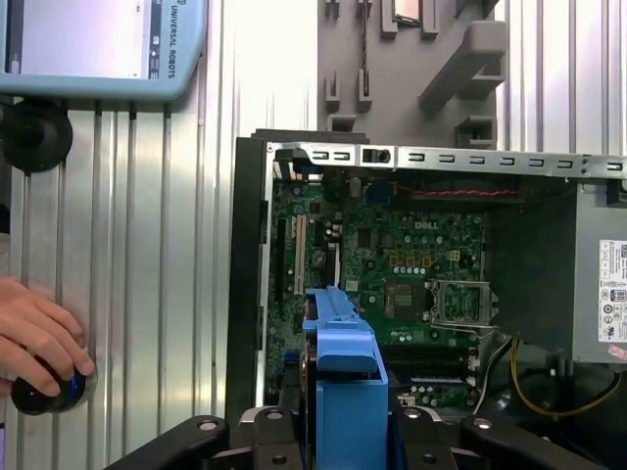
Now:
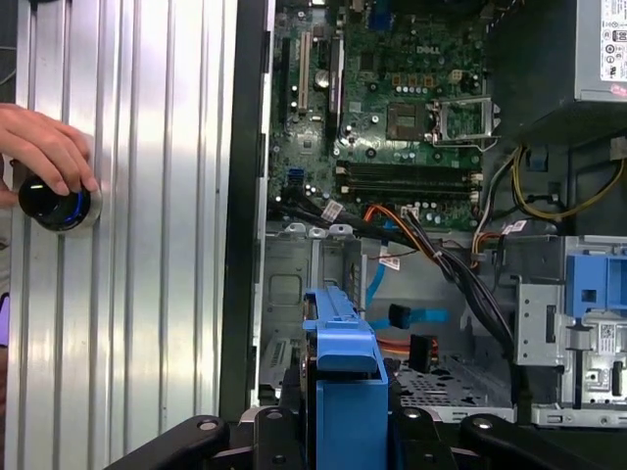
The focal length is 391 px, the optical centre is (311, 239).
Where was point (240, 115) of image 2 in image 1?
[233, 398]
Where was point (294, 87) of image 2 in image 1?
[290, 269]
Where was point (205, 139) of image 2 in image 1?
[200, 311]
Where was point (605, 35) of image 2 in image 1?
[604, 295]
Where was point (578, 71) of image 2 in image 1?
[576, 332]
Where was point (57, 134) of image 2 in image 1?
[50, 328]
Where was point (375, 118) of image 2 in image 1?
[372, 299]
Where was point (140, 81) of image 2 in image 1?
[134, 251]
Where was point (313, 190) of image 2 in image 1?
hidden
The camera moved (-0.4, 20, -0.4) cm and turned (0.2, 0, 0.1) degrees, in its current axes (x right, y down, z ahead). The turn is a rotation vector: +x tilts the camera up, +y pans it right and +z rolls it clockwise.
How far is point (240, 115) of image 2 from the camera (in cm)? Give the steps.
Match in image 1: (233, 398)
Lens distortion: small
Without the rotation = (233, 398) rotated by (-0.2, 0, -0.1) degrees = (233, 400)
Shift in y = 400 - 115 = 285 px
Pixels from centre = 400 - 239 = 161 px
Depth = (focal length * move down - pixels from centre * move ahead) / shift = (391 * 20 - 161 * (-0.4)) / 285 = (7820 - (-64.4)) / 285 = 7884.4 / 285 = 27.7 cm
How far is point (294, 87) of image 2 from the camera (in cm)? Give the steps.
Match in image 1: (290, 269)
Lens distortion: small
Without the rotation = (290, 269) rotated by (-0.2, 0, -0.1) degrees = (290, 270)
Shift in y = 270 - 87 = 183 px
Pixels from centre = 270 - 239 = 31 px
Depth = (focal length * move down - pixels from centre * move ahead) / shift = (391 * 20 - 31 * (-0.4)) / 183 = (7820 - (-12.4)) / 183 = 7832.4 / 183 = 42.8 cm
